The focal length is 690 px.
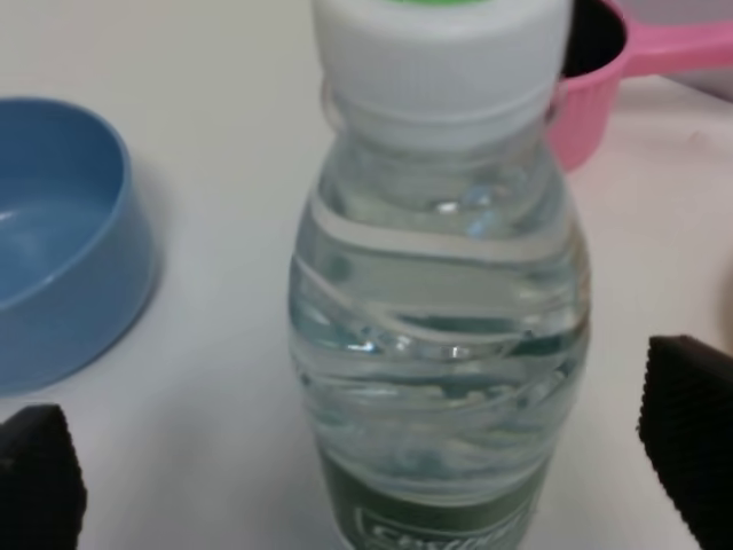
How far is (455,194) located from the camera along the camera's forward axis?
29.0 cm

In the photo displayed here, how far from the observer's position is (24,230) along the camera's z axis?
0.295 metres

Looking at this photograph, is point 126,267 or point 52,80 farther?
point 52,80

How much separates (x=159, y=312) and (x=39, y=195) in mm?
82

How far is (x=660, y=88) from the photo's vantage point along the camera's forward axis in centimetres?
33.4

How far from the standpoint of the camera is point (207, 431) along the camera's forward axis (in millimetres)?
234

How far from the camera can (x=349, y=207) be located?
295 mm

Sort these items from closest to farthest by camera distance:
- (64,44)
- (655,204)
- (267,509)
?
(267,509) < (655,204) < (64,44)

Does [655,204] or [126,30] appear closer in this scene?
[655,204]

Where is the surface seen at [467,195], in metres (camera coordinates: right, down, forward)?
(0.044, -0.036, 0.291)

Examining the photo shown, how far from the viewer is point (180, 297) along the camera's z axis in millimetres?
273

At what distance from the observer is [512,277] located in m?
0.269

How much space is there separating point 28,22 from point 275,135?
0.637 feet

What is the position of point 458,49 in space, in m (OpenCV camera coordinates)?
(0.041, -0.098, 0.297)

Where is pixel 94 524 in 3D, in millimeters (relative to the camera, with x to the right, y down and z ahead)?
(-82, 75, 213)

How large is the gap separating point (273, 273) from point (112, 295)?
0.063m

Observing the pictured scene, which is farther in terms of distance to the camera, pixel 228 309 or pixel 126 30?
pixel 126 30

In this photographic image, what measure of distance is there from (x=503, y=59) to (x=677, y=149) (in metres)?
0.088

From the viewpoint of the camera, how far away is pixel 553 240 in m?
0.281

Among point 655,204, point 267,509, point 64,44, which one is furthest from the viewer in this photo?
point 64,44

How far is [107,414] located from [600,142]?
0.233 metres

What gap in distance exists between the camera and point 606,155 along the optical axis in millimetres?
309
